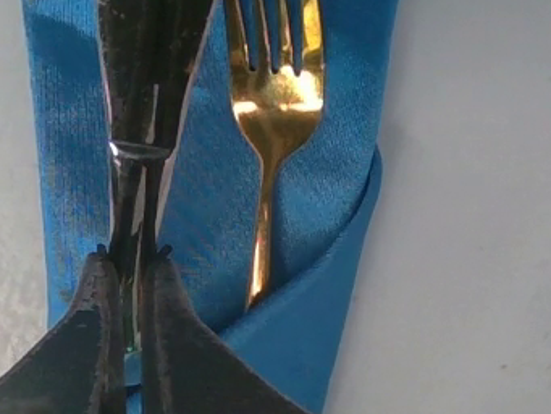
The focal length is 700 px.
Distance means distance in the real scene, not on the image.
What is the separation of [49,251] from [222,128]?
6.4 centimetres

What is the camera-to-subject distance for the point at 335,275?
0.198 meters

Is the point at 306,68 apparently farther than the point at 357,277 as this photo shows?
No

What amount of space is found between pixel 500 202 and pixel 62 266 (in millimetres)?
123

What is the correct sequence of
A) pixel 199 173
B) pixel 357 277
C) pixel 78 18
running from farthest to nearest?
pixel 357 277, pixel 199 173, pixel 78 18

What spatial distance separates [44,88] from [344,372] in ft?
0.418

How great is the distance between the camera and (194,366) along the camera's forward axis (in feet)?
0.286

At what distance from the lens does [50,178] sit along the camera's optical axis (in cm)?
18.2

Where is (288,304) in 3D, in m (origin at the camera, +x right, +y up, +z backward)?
(0.003, -0.026, -0.195)

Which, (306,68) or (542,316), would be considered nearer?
(306,68)

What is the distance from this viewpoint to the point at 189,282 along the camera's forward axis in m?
0.196

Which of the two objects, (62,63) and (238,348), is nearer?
(62,63)

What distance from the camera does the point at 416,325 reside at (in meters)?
0.222

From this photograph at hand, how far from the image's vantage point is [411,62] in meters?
0.189

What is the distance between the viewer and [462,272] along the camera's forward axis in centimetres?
21.4

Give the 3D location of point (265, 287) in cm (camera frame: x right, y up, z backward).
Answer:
(-0.3, -2.2, -19.7)

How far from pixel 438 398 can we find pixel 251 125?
4.38 inches

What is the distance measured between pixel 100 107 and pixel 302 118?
52 millimetres

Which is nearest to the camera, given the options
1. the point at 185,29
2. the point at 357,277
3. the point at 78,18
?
the point at 185,29

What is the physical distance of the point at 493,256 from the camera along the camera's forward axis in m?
0.213

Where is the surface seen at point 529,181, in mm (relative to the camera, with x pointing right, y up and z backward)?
(67, 7, -204)

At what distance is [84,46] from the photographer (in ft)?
0.551

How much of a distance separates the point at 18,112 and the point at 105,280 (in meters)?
0.088
